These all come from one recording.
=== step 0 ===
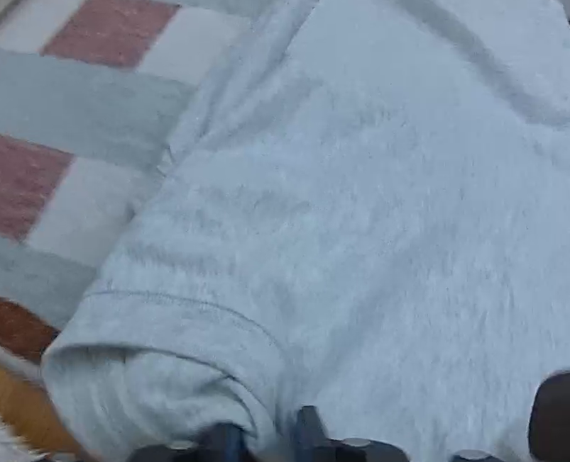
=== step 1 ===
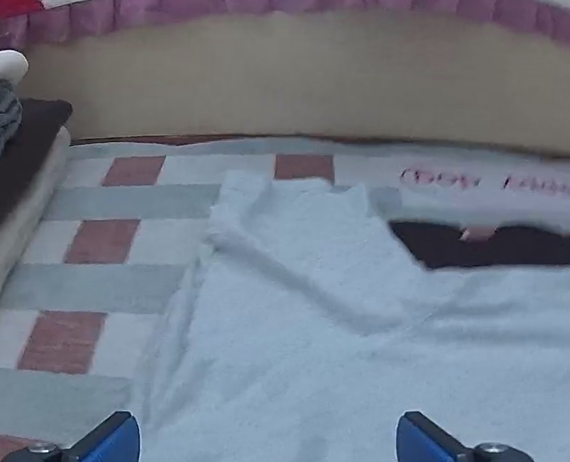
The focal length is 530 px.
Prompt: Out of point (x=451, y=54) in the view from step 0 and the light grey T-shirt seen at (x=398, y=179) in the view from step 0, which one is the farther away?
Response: point (x=451, y=54) in the view from step 0

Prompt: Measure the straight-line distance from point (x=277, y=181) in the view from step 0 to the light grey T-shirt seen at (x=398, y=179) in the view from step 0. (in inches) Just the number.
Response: 2.4

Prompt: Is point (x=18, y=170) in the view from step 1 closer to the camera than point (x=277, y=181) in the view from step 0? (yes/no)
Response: no

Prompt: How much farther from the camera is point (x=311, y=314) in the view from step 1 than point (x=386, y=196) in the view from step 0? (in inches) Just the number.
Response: 8.5

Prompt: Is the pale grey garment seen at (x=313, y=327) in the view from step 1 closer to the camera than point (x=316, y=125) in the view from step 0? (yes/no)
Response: no

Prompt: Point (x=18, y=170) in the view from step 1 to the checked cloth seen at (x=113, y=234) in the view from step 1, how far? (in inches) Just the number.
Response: 4.8

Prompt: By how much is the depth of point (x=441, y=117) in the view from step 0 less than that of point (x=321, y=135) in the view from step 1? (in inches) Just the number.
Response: 15.2

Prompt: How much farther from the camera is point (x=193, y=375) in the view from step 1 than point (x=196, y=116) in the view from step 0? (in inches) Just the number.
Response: 5.7

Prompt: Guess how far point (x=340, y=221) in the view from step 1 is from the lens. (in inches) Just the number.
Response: 21.6

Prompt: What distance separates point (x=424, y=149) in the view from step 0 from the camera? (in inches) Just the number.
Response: 10.2

